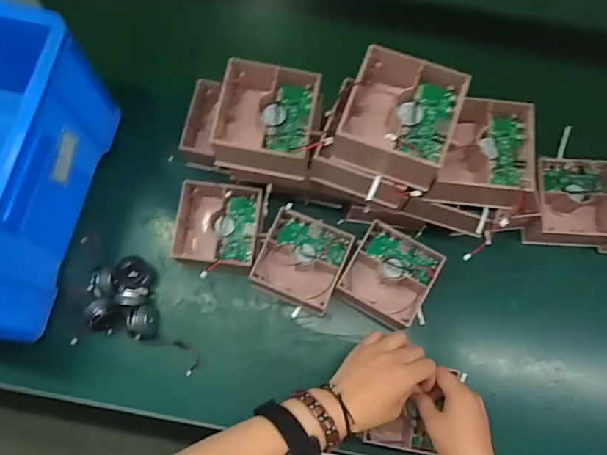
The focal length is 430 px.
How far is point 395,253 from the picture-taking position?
1.787 ft

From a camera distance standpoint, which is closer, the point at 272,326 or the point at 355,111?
the point at 355,111

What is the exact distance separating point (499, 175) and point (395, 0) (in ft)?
1.90

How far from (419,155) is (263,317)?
278mm

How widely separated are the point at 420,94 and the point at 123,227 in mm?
395

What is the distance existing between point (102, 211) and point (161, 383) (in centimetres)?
23.6

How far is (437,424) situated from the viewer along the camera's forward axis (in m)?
0.41

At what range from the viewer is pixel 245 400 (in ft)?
1.70

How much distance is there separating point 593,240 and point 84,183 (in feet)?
2.15

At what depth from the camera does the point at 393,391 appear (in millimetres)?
399

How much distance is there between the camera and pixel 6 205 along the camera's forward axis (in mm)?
433

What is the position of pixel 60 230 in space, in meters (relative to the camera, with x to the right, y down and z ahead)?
(-0.302, 0.007, 0.541)

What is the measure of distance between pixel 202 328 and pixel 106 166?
10.07 inches

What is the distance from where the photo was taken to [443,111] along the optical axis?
1.429ft

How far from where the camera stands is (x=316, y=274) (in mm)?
562

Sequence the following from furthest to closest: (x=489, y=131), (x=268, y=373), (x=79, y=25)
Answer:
(x=79, y=25), (x=268, y=373), (x=489, y=131)

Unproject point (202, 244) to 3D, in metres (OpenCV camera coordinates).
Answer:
(-0.135, 0.025, 0.577)

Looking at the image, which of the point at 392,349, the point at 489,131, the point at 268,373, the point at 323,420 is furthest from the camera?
the point at 268,373

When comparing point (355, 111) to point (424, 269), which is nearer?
point (355, 111)

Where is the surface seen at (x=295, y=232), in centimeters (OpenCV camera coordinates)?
(-1.0, 1.0, 55.2)

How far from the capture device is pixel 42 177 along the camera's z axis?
1.570 feet

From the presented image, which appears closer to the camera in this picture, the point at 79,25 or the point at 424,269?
the point at 424,269

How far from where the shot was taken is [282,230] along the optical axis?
551 millimetres
